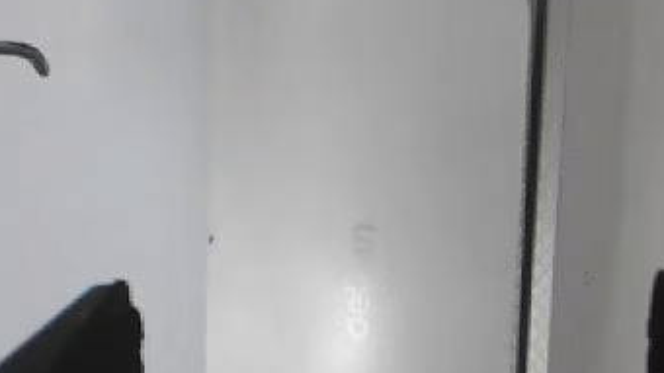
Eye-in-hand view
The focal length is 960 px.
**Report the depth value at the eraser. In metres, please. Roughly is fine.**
0.21

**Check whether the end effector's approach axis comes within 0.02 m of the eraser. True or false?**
False

